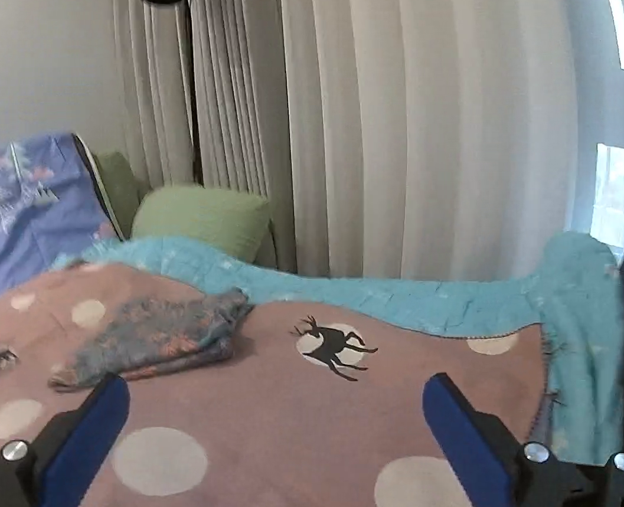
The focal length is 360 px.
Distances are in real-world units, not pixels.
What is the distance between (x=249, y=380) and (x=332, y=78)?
27.15 inches

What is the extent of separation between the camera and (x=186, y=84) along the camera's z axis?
101.7cm

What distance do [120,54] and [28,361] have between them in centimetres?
136.2

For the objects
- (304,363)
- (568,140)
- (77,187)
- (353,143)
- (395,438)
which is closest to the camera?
(395,438)

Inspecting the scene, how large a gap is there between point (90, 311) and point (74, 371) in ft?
0.933

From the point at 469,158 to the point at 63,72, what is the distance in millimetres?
1450

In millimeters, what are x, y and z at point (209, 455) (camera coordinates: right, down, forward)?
(-67, 136, 209)

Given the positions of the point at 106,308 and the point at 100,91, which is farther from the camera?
the point at 100,91

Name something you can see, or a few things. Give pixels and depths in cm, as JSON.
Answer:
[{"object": "blanket", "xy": [274, 487], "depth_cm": 18.6}, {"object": "turquoise quilt", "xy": [392, 299], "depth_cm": 41.8}]

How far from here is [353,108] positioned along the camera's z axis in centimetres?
75.5

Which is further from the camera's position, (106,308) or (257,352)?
(106,308)

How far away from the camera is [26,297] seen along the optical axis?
0.570 meters

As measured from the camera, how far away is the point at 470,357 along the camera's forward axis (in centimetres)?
27.4

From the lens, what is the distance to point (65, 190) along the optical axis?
954 millimetres

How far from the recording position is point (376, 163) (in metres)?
0.732

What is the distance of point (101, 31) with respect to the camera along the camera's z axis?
3.750 ft

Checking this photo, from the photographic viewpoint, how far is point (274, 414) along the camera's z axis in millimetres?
246

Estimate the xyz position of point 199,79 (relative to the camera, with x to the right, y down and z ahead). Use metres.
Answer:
(-0.328, -0.533, 0.964)
